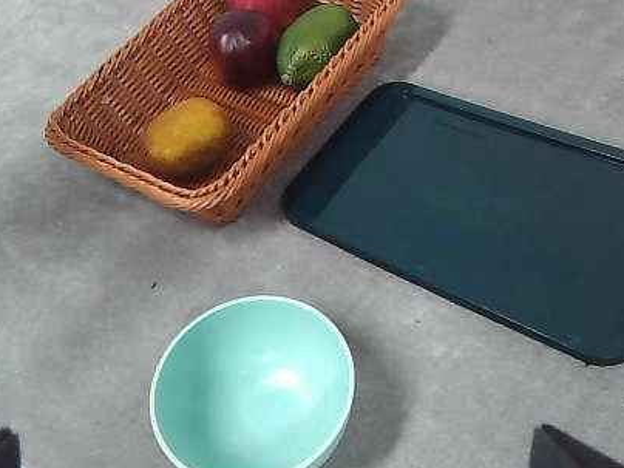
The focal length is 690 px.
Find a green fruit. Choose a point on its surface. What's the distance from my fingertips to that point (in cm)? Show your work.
Where the fingertips would meet: at (280, 449), depth ~ 12.3 cm
Green fruit: at (317, 44), depth ~ 54.8 cm
Forward = object depth - fingertip depth = 54.8 - 12.3 = 42.5 cm
Right of the fingertips ~ 3.2 cm
Down from the fingertips ~ -21.7 cm
Distance = sqrt(forward**2 + right**2 + down**2) = sqrt(42.5**2 + 3.2**2 + (-21.7)**2) = 47.8 cm
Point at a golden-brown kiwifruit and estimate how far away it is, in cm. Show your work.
Pixel: (187, 138)
Edge pixels: (150, 161), (229, 115)
Size in the image = sqrt((229 - 150)**2 + (161 - 115)**2) = 91 px
Physical size ~ 7.1 cm
Distance = focal length * physical size / size in the image = 690 * 7.1 / 91 = 53.8 cm
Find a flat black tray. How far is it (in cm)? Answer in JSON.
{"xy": [502, 215], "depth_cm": 48.4}
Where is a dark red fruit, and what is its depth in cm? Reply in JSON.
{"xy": [243, 44], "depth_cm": 56.1}
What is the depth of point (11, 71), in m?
0.712
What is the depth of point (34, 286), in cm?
54.2
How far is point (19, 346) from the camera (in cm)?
51.2
